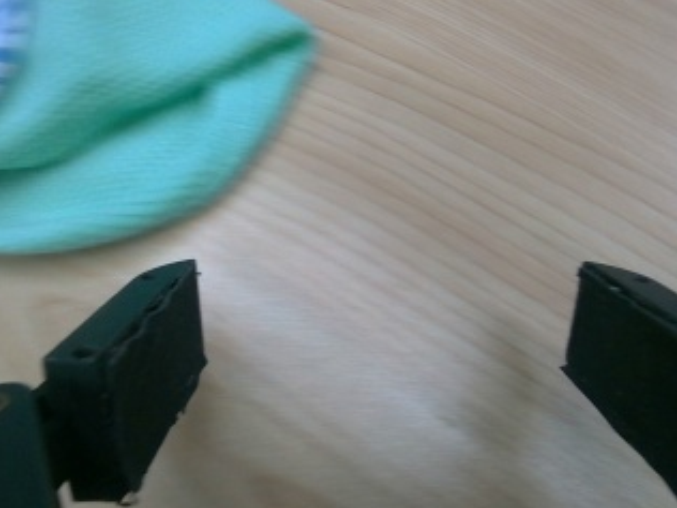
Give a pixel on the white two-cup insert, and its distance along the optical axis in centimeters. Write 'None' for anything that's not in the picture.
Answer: None
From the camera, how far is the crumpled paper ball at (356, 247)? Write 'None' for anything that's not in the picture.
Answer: None
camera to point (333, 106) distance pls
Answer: 14.0 cm
